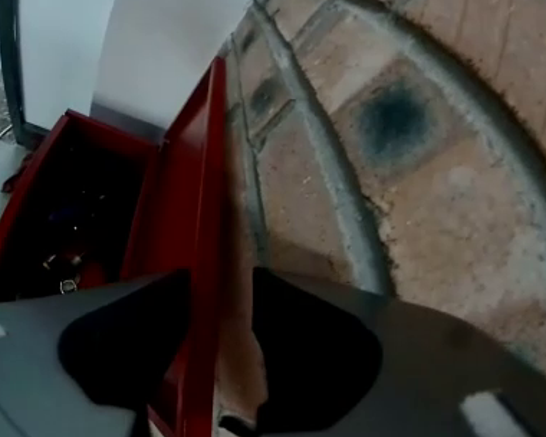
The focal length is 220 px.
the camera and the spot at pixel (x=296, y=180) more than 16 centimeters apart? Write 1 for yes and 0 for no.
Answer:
0
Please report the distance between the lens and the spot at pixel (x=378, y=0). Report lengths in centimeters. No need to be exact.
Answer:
I'd say 8 centimeters.
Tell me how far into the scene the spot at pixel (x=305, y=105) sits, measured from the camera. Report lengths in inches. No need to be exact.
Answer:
I'd estimate 5 inches.
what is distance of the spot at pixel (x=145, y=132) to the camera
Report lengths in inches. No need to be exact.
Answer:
Looks like 15 inches.
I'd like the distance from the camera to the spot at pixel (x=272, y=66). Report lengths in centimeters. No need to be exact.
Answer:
The camera is 15 centimeters from the spot at pixel (x=272, y=66).
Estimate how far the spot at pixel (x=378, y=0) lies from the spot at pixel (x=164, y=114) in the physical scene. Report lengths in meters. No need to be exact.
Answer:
Straight line: 0.41 meters.
